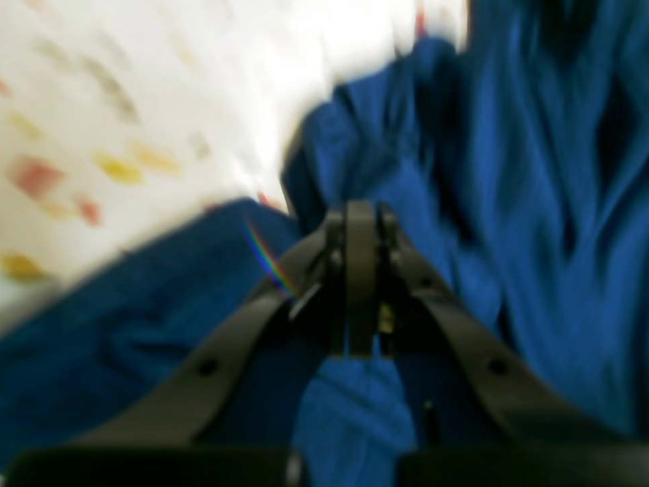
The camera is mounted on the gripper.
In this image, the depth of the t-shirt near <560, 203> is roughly 213 mm.
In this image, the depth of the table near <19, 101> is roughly 138 mm.
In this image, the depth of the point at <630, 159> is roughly 228 mm.
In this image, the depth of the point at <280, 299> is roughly 82 mm.
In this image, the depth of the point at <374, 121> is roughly 179 mm.
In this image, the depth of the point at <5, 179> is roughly 139 mm.
